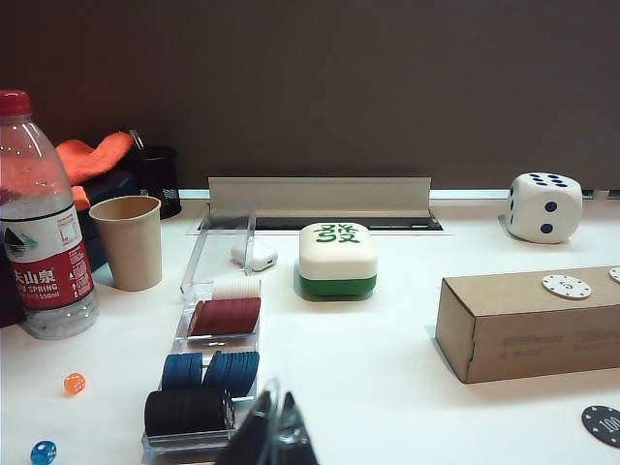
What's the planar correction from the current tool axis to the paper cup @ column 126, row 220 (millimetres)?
It's 196 mm to the left and 134 mm down in the gripper's frame.
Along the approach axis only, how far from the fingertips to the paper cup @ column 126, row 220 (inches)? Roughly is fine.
Estimated 14 in.
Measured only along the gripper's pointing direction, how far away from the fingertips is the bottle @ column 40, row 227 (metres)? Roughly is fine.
0.27 m.
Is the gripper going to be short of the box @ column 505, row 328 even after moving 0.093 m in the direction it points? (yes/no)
yes
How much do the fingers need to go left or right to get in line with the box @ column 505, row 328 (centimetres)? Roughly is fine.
Approximately 16 cm to the right.
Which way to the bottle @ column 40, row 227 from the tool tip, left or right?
The bottle @ column 40, row 227? left.
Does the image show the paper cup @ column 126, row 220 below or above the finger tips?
In the image, the paper cup @ column 126, row 220 is above the finger tips.
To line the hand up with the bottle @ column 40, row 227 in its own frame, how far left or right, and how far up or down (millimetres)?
Aligning the claw with the bottle @ column 40, row 227 in gripper coordinates takes 234 mm to the left and 101 mm down.
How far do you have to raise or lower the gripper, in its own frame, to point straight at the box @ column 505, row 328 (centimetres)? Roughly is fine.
The gripper's vertical error to the box @ column 505, row 328, expressed in its own frame, is 16 cm down.
